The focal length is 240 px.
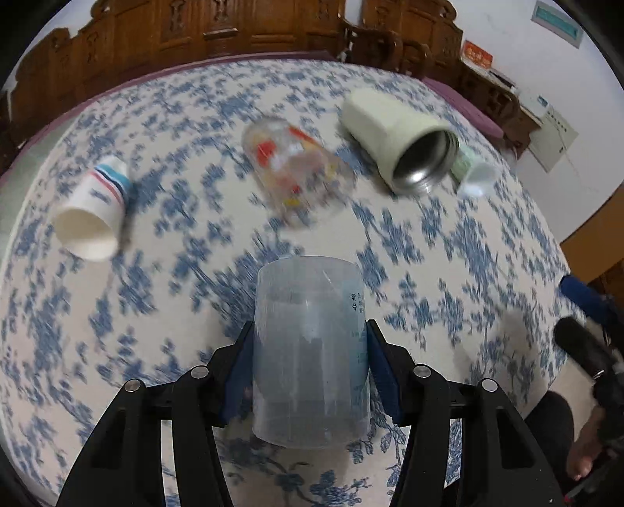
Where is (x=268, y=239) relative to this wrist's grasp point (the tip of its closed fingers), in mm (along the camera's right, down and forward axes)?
(-35, -56, 61)

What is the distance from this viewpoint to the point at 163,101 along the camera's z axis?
0.968ft

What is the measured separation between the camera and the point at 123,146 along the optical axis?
231 millimetres

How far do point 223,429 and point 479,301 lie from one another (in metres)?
0.245

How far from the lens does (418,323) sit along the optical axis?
175 mm

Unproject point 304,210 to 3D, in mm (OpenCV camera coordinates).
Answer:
(-6, -49, 208)

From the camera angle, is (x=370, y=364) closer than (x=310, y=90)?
Yes

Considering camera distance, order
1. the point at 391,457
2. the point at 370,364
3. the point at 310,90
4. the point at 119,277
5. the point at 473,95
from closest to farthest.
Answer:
the point at 370,364
the point at 391,457
the point at 119,277
the point at 310,90
the point at 473,95

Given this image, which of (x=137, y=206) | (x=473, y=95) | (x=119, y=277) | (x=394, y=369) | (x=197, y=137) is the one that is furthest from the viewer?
(x=473, y=95)

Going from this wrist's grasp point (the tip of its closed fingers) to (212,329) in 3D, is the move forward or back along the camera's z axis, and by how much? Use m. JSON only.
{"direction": "forward", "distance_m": 0.022}

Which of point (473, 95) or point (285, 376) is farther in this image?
point (473, 95)

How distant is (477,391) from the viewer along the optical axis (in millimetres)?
60

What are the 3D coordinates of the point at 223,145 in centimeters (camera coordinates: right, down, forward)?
(-10.3, -14.0, 24.2)

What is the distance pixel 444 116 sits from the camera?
403 mm

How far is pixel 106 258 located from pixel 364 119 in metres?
0.291

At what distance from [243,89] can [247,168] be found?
9.39 inches

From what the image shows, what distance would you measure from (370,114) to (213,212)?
185mm

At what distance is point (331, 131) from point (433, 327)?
261 mm

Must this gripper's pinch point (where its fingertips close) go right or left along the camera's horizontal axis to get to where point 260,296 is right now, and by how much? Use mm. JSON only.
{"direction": "left", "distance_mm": 23}

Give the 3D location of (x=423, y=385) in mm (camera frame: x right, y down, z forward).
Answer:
(37, 40, 66)

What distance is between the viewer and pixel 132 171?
0.210 m

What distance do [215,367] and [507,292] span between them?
28.7 cm

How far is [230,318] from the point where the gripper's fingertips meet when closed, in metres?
0.063

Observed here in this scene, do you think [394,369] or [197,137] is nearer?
[394,369]

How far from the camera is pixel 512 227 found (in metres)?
0.259

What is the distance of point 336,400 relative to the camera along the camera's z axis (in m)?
0.082

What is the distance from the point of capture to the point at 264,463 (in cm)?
11.5
